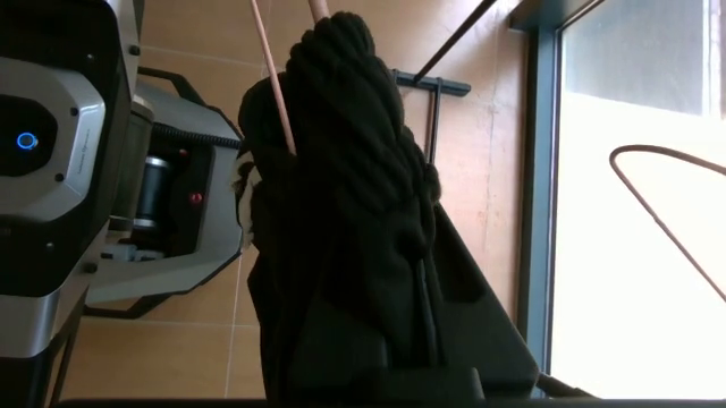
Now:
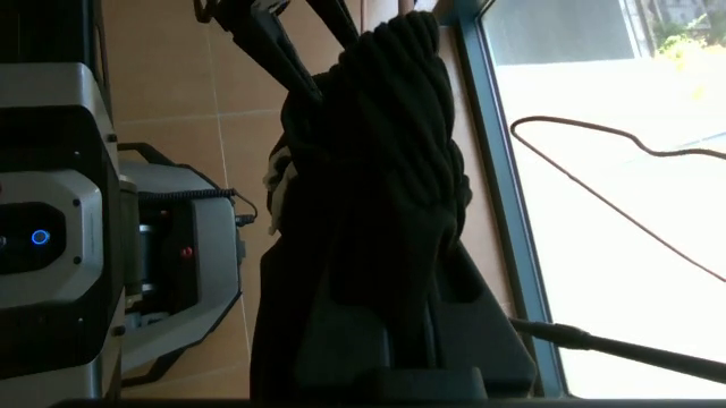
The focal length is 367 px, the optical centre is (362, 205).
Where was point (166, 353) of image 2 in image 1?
[150, 294]
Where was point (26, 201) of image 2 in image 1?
[19, 95]
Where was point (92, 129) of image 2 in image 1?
[112, 33]
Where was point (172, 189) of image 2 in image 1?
[197, 130]
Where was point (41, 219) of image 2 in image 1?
[32, 121]
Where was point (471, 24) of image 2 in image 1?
[549, 35]
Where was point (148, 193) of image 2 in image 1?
[170, 127]
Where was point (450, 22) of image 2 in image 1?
[528, 28]
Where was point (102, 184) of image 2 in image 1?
[110, 98]
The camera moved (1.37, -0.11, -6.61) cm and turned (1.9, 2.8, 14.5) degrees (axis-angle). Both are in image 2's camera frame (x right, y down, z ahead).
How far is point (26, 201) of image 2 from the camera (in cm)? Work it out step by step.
Match in image 1: (19, 95)
Lens distortion: too large to triangulate
Estimated depth ~ 37.0 cm
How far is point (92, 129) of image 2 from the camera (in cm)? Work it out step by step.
Match in image 1: (112, 33)
Lens distortion: small
Without the rotation = (112, 33) rotated by (-1.9, -2.8, -14.5) degrees = (53, 113)
Shift in x = 53 - 92 = -39 px
Pixels from centre = 53 - 362 = -309 px
Depth = (focal length * move right - pixels from centre * move ahead) / shift = (367 * 1.37 - (-309) * (-6.61)) / (-39) = (502.79 - 2042.49) / (-39) = -1539.7 / (-39) = 39.5 cm
